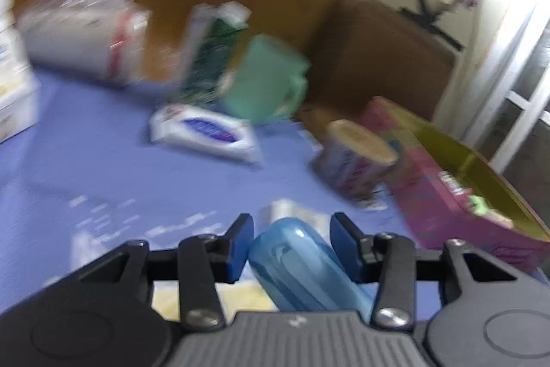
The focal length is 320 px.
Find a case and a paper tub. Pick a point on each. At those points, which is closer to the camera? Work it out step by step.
Case: pixel (303, 265), depth ≈ 11.2 cm
Paper tub: pixel (350, 161), depth ≈ 34.0 cm
Depths: 11.2 < 34.0
Closer: case
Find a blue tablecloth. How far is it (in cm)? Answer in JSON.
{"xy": [74, 161], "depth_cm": 19.5}
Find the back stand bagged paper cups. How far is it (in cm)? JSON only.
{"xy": [83, 40], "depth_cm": 26.8}
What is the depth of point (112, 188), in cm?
19.6
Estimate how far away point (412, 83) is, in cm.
60.8
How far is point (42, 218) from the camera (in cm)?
14.2
